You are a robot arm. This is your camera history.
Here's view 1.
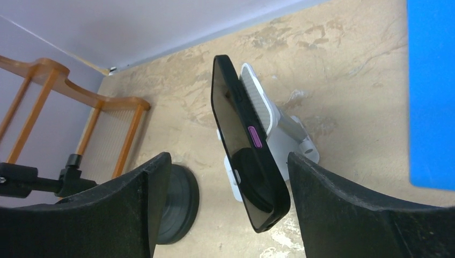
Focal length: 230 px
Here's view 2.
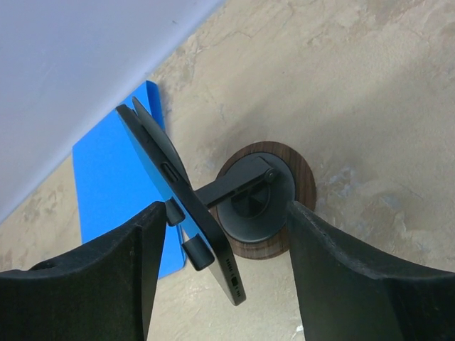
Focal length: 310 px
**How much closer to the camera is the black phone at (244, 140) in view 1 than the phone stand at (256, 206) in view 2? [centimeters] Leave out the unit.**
5.9

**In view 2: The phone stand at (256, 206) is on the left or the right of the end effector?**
right

